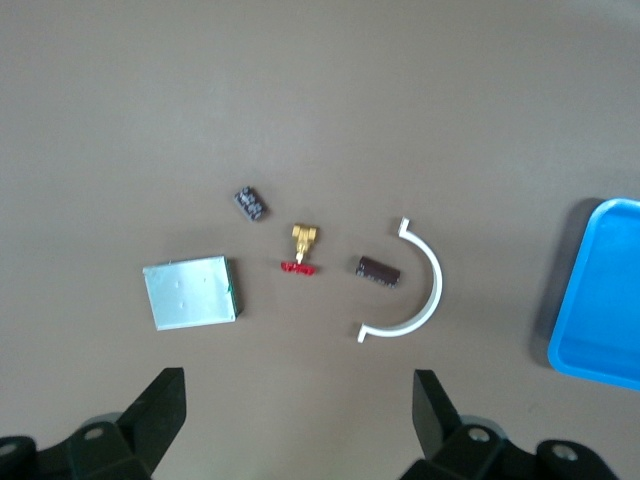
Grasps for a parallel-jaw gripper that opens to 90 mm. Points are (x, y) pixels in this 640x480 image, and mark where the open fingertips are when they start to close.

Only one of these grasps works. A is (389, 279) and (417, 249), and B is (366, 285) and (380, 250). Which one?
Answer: B

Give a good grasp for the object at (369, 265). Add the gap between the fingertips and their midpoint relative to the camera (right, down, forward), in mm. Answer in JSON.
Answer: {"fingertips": [[371, 283], [383, 256]], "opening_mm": 46, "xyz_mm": [82, 39, 588]}

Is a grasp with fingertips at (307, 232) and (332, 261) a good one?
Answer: No

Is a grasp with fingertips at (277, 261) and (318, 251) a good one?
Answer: Yes

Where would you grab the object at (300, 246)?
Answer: [[290, 245], [316, 249]]

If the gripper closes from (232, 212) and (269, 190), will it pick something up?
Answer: Yes

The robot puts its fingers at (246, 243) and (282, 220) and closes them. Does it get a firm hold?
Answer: No

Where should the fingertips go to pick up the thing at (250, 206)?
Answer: [[241, 212], [264, 194]]

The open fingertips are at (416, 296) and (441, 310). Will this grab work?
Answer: Yes

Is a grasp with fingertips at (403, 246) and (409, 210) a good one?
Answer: Yes

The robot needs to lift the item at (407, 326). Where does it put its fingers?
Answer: [[422, 293], [442, 300]]

